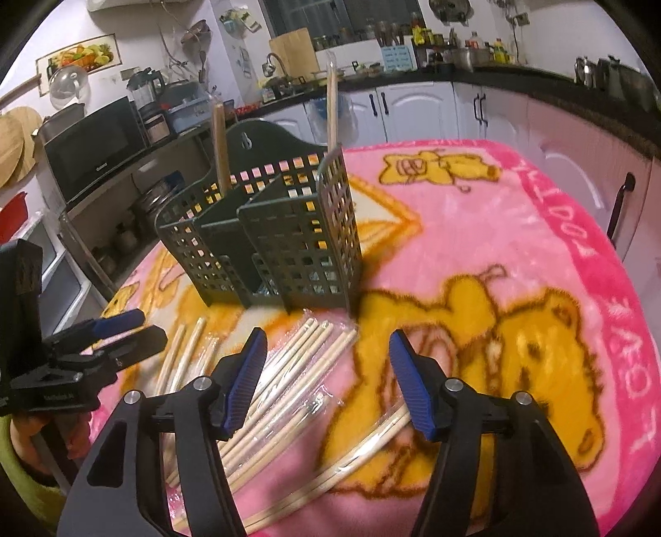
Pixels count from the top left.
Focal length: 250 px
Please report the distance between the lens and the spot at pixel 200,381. about 77 millimetres
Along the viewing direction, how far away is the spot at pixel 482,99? about 623 millimetres
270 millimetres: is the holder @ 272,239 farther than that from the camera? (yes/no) no
